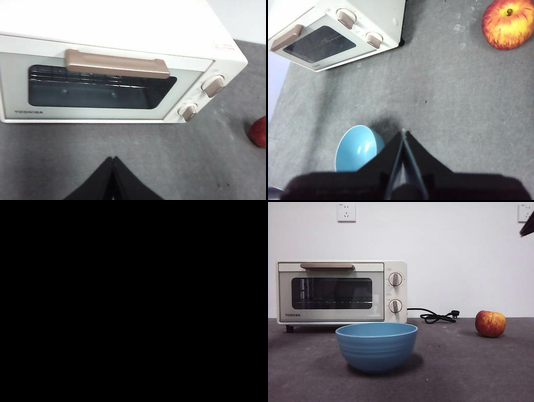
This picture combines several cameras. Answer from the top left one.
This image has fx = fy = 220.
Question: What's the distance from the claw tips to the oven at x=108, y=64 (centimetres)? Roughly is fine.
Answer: 18

